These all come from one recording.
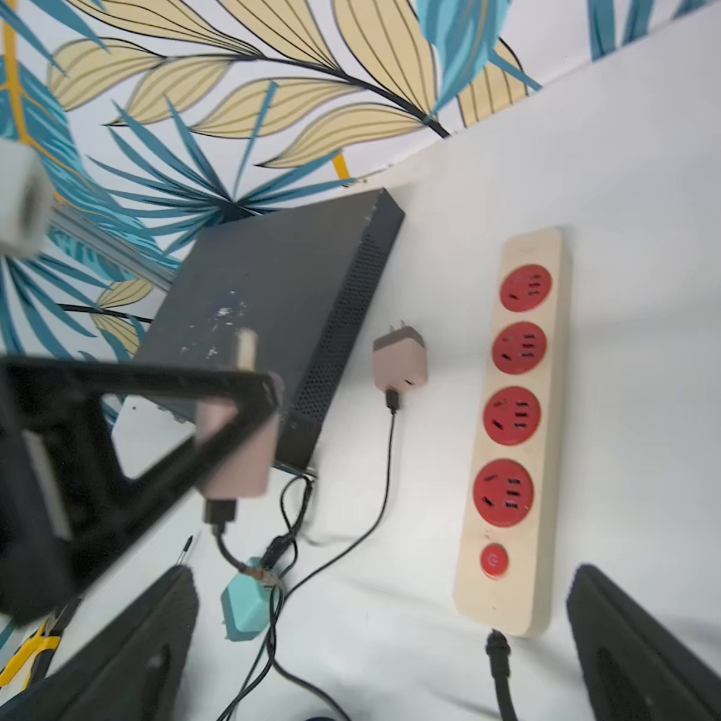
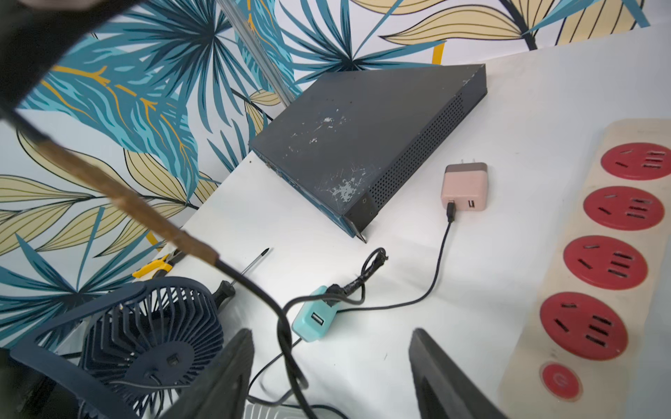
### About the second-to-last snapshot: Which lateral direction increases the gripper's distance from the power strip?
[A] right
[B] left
[B] left

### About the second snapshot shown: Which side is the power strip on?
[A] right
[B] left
[A] right

